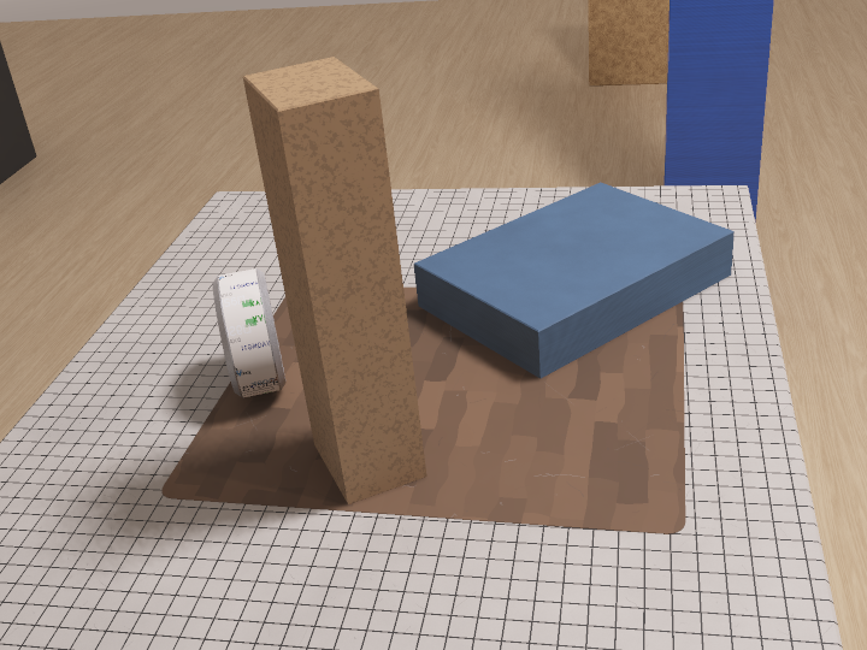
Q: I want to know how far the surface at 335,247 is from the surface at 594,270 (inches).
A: 11
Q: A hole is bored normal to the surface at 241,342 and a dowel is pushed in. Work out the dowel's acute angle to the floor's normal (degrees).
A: 67
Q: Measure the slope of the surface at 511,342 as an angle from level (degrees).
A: 90
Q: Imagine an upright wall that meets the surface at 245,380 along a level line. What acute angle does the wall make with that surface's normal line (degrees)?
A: 73
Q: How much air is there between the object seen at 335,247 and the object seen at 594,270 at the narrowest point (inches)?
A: 4
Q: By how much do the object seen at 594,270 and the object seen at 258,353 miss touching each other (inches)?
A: 4
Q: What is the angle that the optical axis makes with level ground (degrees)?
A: 31
